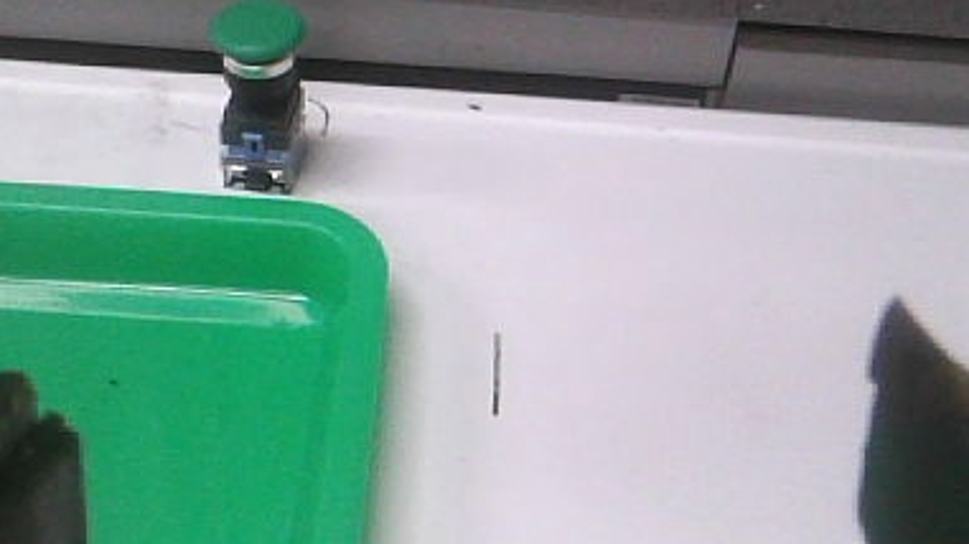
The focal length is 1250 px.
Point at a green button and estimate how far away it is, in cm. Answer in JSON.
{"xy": [255, 31], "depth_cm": 49.4}
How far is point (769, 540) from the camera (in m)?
0.412
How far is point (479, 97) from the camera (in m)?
0.587
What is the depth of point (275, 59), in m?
0.491
